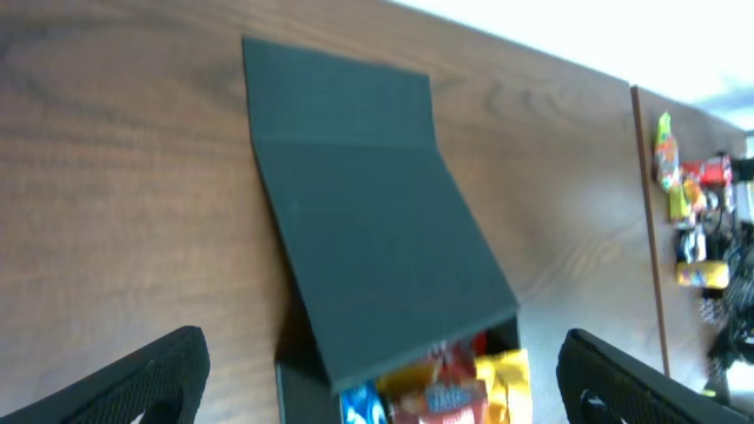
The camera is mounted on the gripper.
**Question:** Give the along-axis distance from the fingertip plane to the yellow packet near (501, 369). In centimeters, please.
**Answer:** 15.9

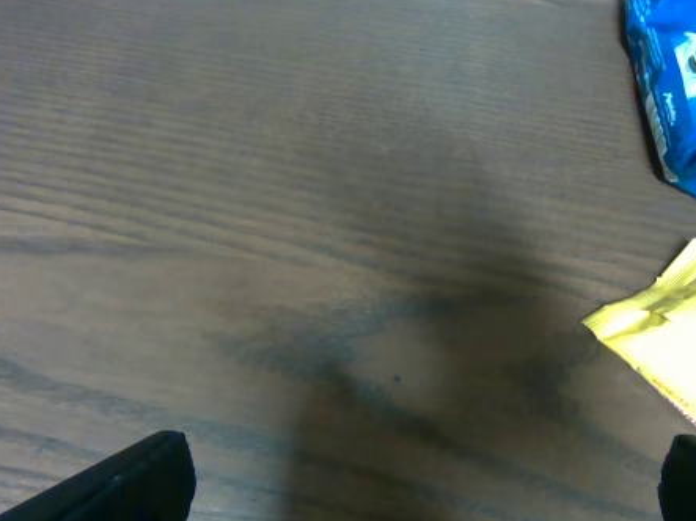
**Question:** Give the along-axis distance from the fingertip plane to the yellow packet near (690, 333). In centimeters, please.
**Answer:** 8.7

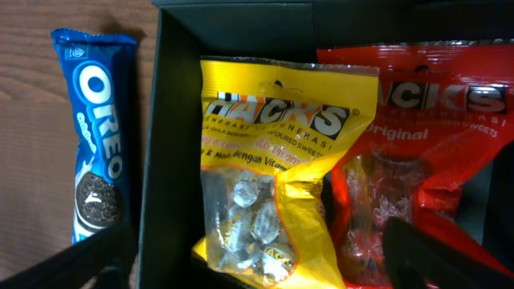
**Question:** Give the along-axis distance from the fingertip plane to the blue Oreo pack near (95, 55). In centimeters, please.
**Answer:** 13.2

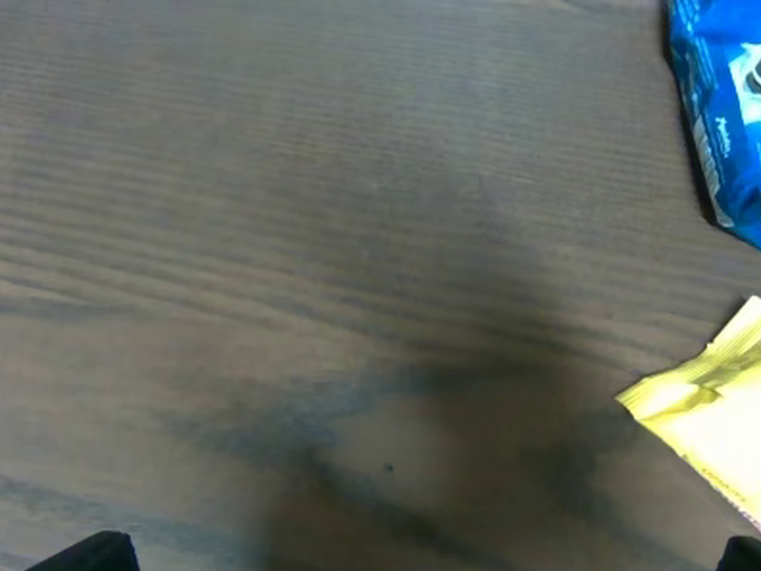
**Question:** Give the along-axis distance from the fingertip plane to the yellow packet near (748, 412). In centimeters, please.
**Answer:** 8.7

